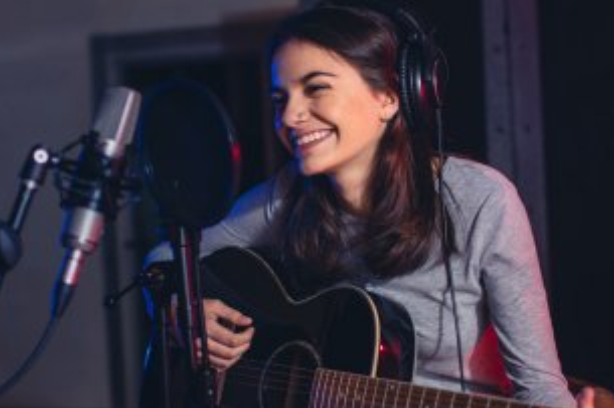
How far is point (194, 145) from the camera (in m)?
1.518
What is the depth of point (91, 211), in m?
1.398
